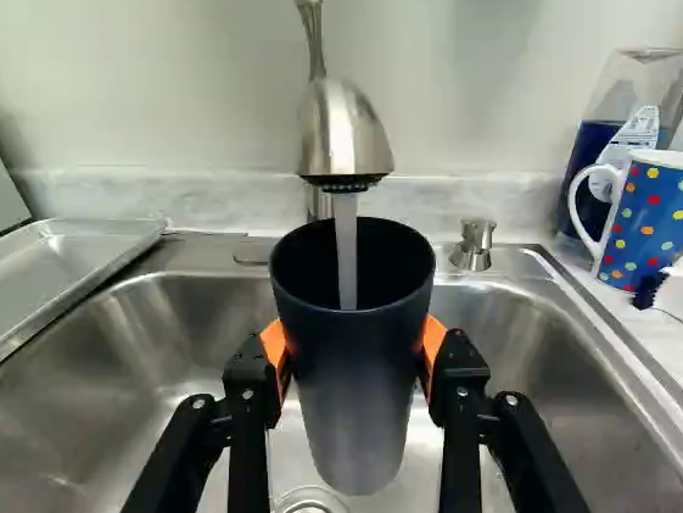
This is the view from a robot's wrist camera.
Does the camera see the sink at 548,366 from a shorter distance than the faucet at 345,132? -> no
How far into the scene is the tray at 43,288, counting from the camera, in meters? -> 0.356 m
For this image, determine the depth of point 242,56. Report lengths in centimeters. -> 39.2 cm
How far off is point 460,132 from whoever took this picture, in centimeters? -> 40.9 cm
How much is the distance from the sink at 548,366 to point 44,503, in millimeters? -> 519 mm
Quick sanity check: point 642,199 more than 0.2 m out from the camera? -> yes
